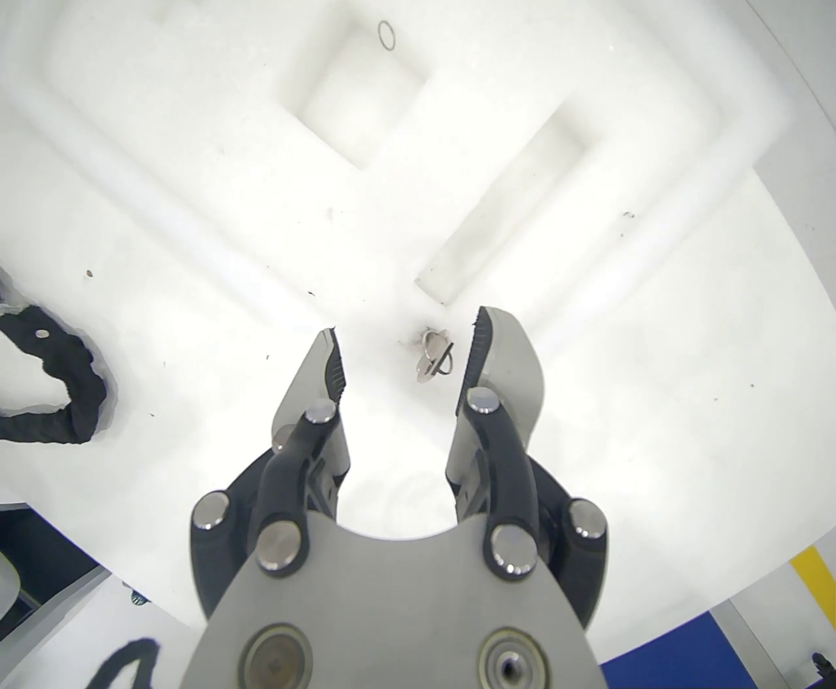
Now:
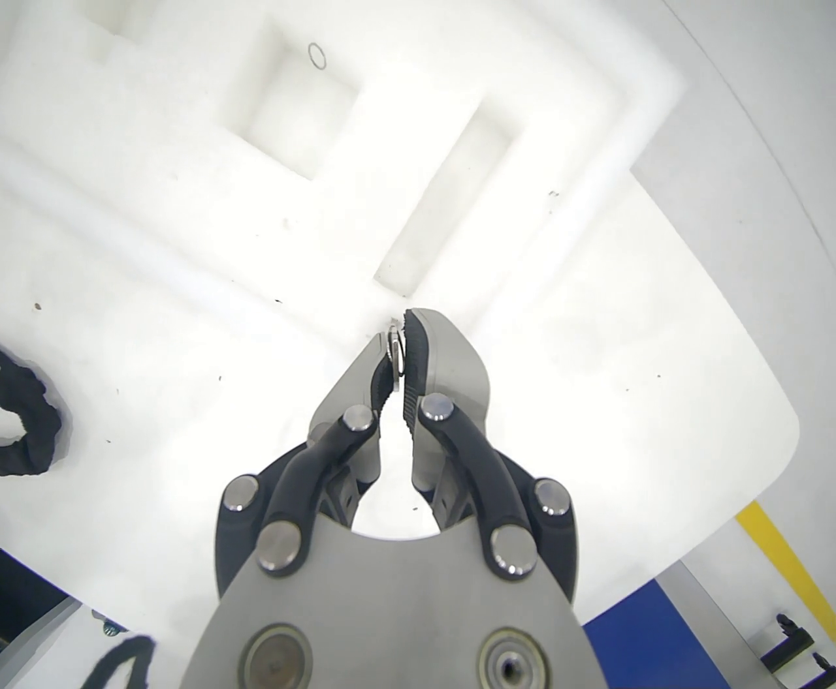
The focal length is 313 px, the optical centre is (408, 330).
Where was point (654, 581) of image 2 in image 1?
[708, 613]
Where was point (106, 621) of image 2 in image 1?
[133, 591]
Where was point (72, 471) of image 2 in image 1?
[114, 442]
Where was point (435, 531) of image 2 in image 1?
hidden
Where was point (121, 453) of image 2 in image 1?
[164, 427]
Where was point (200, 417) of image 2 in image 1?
[245, 396]
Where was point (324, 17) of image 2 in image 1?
out of view
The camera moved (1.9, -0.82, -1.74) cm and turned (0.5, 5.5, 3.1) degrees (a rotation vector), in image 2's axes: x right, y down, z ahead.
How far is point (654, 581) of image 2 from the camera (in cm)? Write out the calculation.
Same point in image 1: (708, 613)
Lens distortion: too large to triangulate
Estimated depth ≈ 31.1 cm
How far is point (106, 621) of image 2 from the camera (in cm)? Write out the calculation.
Same point in image 1: (133, 591)
Lens distortion: too large to triangulate
Estimated depth ≈ 28.9 cm
